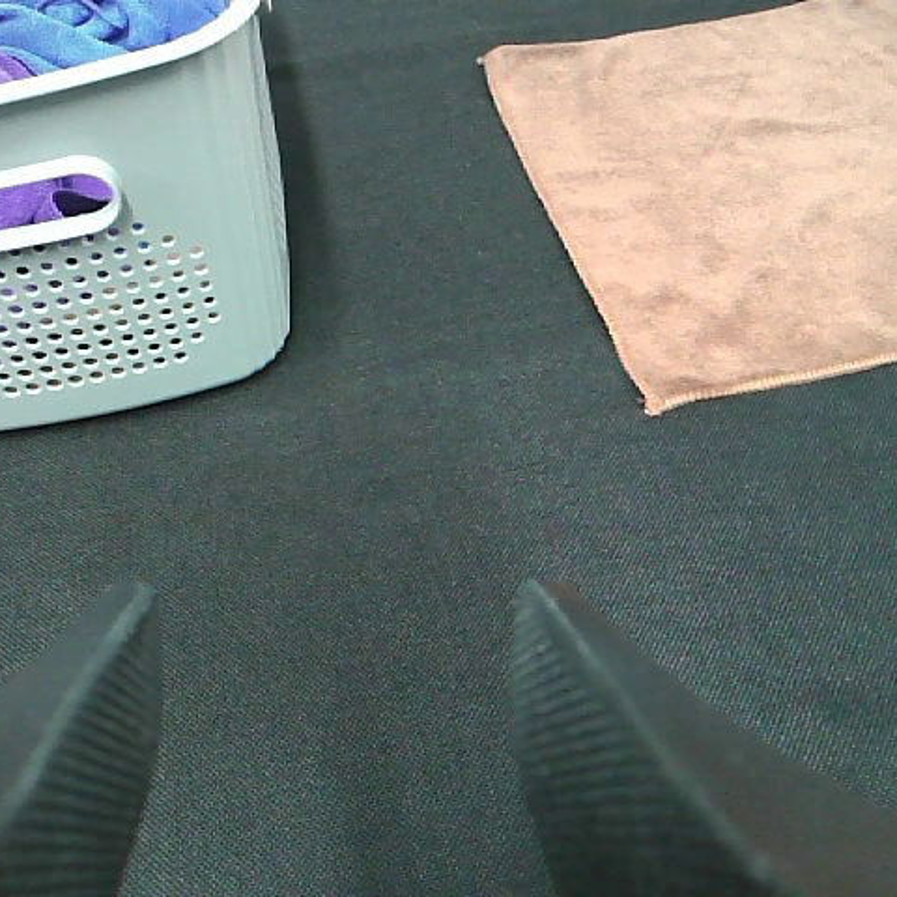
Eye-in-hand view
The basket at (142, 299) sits 30.9 cm from the gripper's fingertips.
